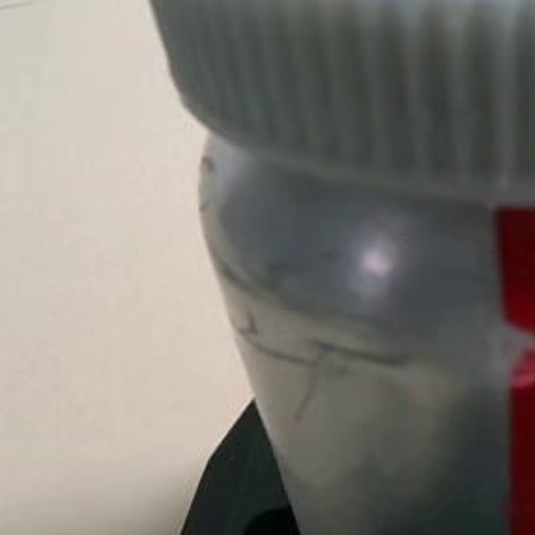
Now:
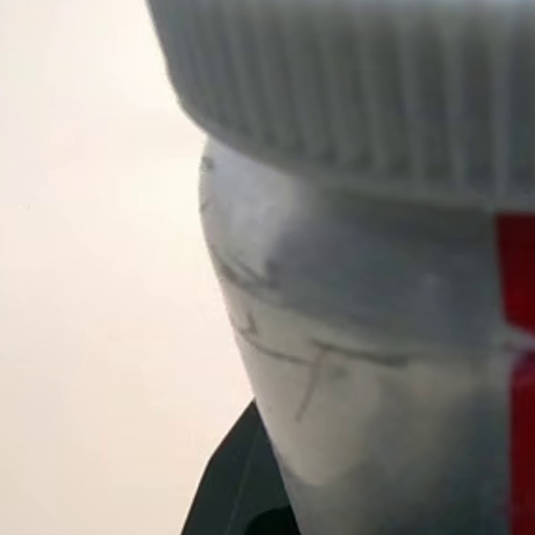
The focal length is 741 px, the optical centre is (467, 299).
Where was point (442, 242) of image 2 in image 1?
moved
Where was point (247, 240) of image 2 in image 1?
moved
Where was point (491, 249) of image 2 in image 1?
moved
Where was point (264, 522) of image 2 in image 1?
on the gripper
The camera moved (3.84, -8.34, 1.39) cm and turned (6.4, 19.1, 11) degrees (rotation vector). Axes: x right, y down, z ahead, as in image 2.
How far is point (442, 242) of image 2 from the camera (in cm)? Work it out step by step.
Same point in image 1: it moved, so can't triangulate
Depth ≈ 5.4 cm
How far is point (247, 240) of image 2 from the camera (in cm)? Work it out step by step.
Same point in image 1: it moved, so can't triangulate
Depth ≈ 6.0 cm
